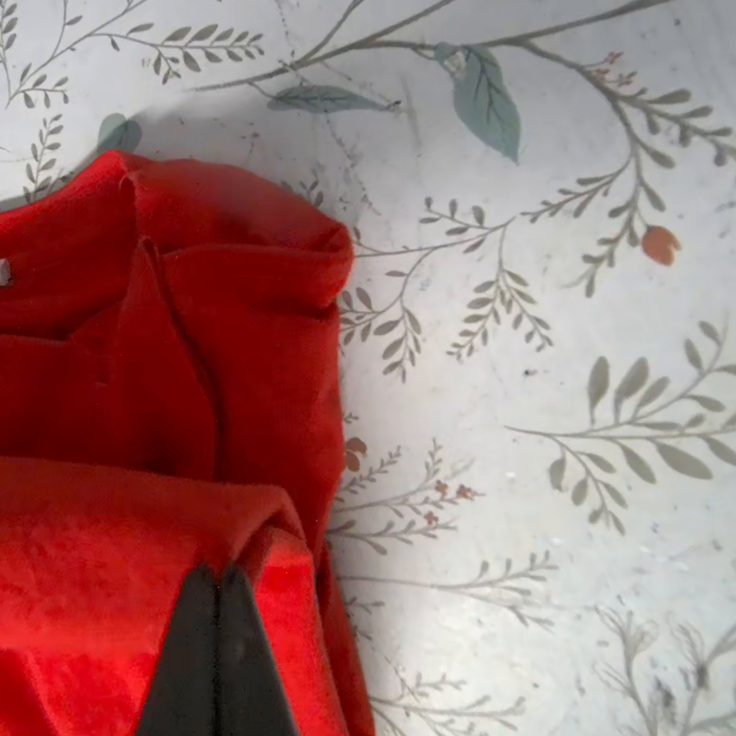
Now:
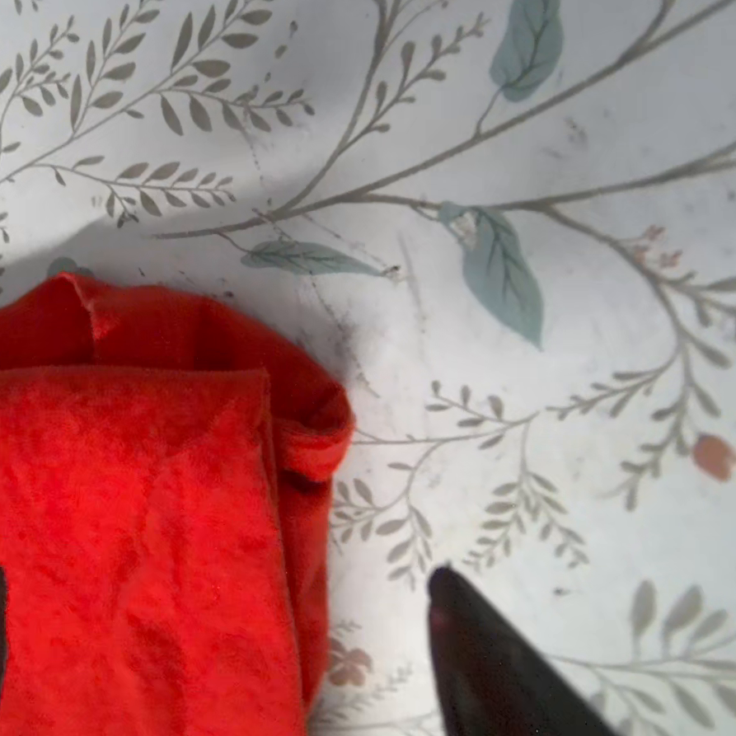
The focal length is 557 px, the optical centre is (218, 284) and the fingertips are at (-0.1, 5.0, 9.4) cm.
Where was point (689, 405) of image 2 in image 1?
[639, 202]
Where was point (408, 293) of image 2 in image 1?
[407, 123]
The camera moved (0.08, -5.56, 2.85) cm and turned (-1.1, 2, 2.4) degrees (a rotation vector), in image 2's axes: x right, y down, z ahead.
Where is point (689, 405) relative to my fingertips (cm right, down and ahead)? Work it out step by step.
Match in image 1: (639, 202)
Lens distortion: small
Without the rotation = (639, 202) rotated by (1.1, -2, -2.4) degrees = (607, 176)
Parallax in y = 176 - 405 = -229 px
Pixels from centre = 176 - 284 = -108 px
Depth = (focal length * move down - pixels from centre * move ahead) / parallax = (557 * (-5.56) - (-108) * 2.85) / (-229) = (-3096.92 - (-307.8)) / (-229) = -2789.12 / (-229) = 12.2 cm
Right of the camera ≈ 10.4 cm
Down from the camera ≈ 2.5 cm
Offset = (right, down, depth) - fingertips = (10.4, 2.5, 12.2) - (-0.1, 5.0, 9.4) = (10.5, -2.5, 2.8) cm
Between the fingers? no
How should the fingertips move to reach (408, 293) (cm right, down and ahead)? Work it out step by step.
Match in image 1: (407, 123)
Lens distortion: small
Without the rotation = (407, 123) rotated by (1.1, -2, -2.4) degrees = (380, 106)
Parallax in y = 106 - 293 = -187 px
Pixels from centre = 106 - 284 = -178 px
Depth = (focal length * move down - pixels from centre * move ahead) / parallax = (557 * (-5.56) - (-178) * 2.85) / (-187) = (-3096.92 - (-507.3)) / (-187) = -2589.62 / (-187) = 13.8 cm
Right of the camera = (x - centre x) * depth / focal length = (408 - 218) * 13.8 / 557 = 4.7 cm
Down from the camera = (y - centre y) * depth / focal length = (293 - 284) * 13.8 / 557 = 0.2 cm
Offset = (right, down, depth) - fingertips = (4.7, 0.2, 13.8) - (-0.1, 5.0, 9.4) = (4.8, -4.8, 4.4) cm
Between the fingers? no
